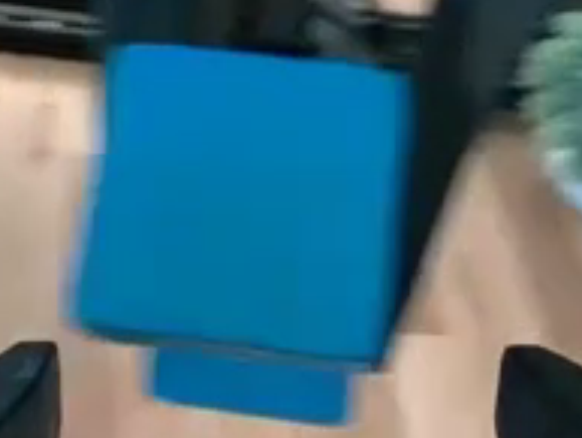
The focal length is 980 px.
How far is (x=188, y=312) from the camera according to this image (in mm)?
133

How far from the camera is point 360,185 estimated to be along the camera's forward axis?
0.14 metres

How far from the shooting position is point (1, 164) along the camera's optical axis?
1.707 feet

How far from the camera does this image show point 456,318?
0.51 m

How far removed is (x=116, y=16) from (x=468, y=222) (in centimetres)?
44.2

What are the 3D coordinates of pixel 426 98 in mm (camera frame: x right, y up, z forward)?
(21, 19, 156)

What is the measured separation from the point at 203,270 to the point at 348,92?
0.03 m

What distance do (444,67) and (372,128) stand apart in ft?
0.08

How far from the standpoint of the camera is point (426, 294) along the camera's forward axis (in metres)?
0.52

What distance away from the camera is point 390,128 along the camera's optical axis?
0.446 ft

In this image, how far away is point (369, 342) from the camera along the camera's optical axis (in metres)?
0.13

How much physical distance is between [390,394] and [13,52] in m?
0.32

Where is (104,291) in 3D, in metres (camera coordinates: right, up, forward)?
(-0.026, -0.010, 0.134)

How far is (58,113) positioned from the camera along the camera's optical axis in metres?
0.56

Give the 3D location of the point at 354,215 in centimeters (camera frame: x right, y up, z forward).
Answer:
(0.8, 0.0, 13.4)

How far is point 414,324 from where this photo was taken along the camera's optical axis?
50.2 centimetres
